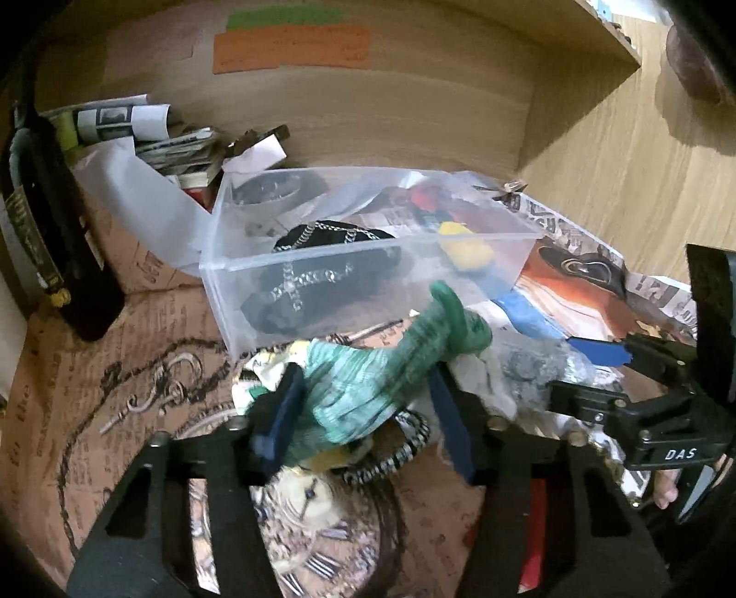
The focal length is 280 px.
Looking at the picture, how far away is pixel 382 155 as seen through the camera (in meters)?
0.386

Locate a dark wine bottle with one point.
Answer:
[42,221]

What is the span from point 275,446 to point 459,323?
0.086 metres

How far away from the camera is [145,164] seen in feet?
0.595

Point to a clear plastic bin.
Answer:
(368, 258)

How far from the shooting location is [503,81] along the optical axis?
32.8cm

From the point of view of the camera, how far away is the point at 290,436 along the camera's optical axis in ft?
0.293

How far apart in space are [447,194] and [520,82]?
1.001 ft

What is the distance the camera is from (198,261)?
0.240 metres

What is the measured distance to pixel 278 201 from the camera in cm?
28.4

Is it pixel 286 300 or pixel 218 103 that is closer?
pixel 286 300

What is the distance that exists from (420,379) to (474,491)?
0.076 meters

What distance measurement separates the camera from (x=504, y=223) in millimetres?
245

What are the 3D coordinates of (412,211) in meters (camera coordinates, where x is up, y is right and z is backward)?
(0.117, 0.060, -0.369)

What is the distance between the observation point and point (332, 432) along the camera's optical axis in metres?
0.103

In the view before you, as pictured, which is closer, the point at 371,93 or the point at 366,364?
the point at 366,364

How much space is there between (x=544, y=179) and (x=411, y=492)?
509 millimetres

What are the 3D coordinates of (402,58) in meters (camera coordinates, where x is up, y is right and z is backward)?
(0.332, 0.048, -0.286)

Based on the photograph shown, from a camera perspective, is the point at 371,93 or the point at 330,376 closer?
the point at 330,376

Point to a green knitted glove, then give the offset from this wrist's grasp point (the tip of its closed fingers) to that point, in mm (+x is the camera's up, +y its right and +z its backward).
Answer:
[368,382], offset (1, 1, 22)
